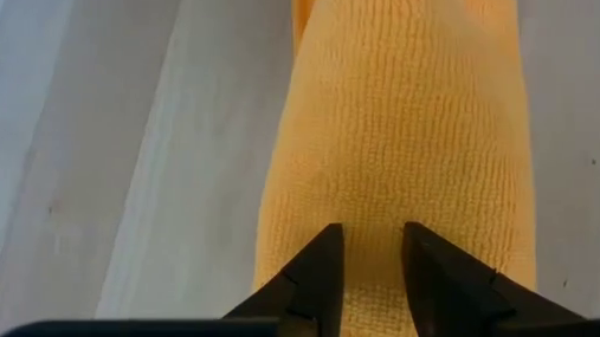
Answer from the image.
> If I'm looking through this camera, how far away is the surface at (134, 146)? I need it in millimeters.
166 millimeters
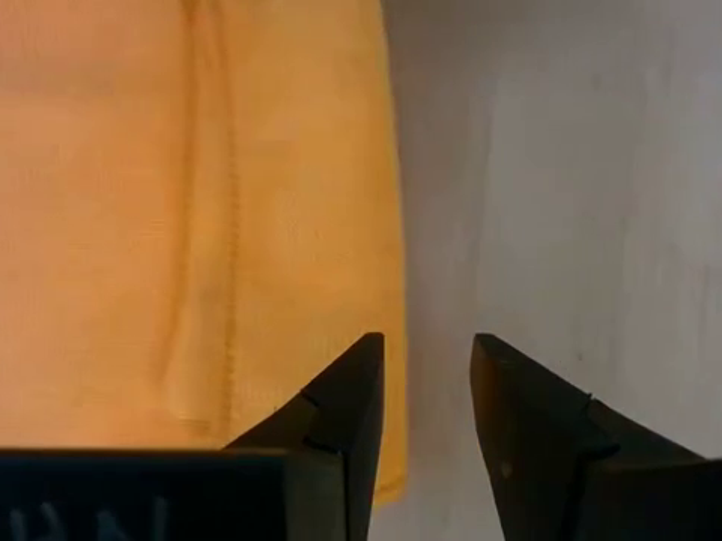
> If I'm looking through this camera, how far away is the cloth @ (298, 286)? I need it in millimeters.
159 millimeters
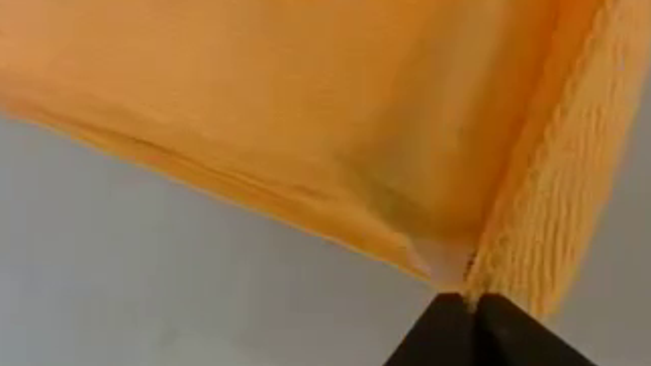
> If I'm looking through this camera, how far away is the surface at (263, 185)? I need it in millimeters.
144 millimeters
